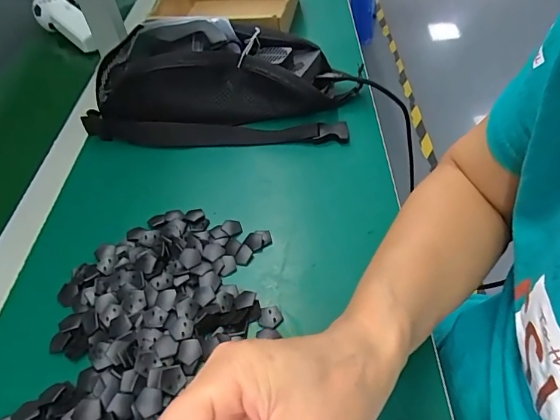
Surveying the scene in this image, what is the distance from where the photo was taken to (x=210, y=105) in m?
0.478

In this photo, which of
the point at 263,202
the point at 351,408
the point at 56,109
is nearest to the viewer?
the point at 351,408

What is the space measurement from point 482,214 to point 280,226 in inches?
6.88

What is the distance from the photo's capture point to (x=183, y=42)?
487 millimetres

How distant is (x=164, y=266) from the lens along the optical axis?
355 millimetres

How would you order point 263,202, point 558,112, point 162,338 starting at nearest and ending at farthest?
1. point 558,112
2. point 162,338
3. point 263,202

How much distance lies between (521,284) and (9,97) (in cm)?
91.0

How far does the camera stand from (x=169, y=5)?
697 mm

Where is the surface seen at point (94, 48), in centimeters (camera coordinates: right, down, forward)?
(-29.5, -25.7, 65.9)

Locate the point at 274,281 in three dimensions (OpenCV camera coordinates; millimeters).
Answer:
(-4, 59, 349)

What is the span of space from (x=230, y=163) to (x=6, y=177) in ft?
2.335

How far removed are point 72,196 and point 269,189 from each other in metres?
0.214

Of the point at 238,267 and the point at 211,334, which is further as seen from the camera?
the point at 238,267

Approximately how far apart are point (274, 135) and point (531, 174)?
282 millimetres

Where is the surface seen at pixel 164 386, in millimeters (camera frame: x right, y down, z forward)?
(-80, 122, 290)

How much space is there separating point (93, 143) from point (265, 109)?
0.206 metres

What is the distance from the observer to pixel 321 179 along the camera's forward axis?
42.6cm

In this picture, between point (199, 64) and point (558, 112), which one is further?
point (199, 64)

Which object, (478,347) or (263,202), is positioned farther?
(263,202)

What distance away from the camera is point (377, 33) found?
2.288m

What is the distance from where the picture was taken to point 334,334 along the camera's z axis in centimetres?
20.6

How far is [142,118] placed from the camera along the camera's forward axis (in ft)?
1.549

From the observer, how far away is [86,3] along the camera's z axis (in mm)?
591
